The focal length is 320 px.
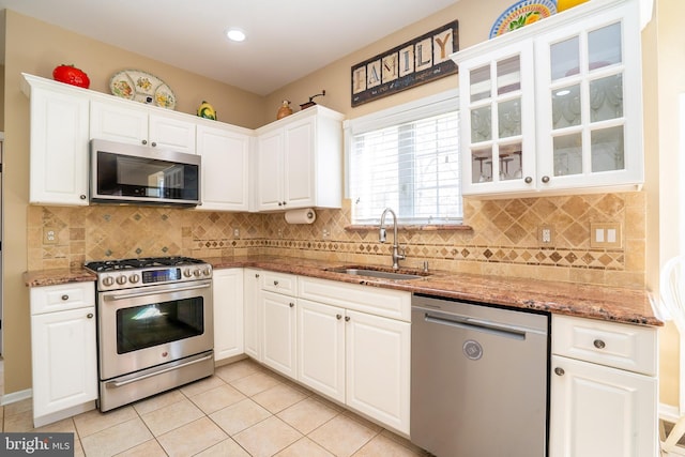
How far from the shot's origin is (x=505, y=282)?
72.2 inches

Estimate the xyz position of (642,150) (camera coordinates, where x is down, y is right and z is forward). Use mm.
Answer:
(-333, 1280, 1360)

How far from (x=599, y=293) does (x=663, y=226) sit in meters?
1.13

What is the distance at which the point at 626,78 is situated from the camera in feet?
4.54

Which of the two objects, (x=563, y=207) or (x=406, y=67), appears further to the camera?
(x=406, y=67)

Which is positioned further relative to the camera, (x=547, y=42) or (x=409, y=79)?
(x=409, y=79)

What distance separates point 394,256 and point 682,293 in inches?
65.0

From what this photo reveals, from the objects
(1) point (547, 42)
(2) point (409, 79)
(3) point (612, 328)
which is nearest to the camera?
(3) point (612, 328)

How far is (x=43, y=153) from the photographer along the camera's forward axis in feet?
7.17

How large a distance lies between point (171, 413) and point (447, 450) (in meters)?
1.79

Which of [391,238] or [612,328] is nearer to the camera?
[612,328]

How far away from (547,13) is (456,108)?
2.21 ft

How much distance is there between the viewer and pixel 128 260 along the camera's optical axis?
2748 millimetres

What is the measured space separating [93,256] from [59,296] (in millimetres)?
693

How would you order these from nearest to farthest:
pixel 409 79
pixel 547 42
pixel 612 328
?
1. pixel 612 328
2. pixel 547 42
3. pixel 409 79

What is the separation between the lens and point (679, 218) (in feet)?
6.80

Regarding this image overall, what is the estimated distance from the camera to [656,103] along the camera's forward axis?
1596 mm

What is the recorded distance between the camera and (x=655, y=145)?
158 centimetres

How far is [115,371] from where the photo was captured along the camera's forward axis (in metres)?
2.19

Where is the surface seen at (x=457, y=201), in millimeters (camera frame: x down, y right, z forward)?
(-190, 818, 2268)

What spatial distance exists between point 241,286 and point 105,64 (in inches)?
88.0

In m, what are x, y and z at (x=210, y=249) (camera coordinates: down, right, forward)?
(0.23, -1.40, 3.38)

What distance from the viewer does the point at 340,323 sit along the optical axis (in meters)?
2.09
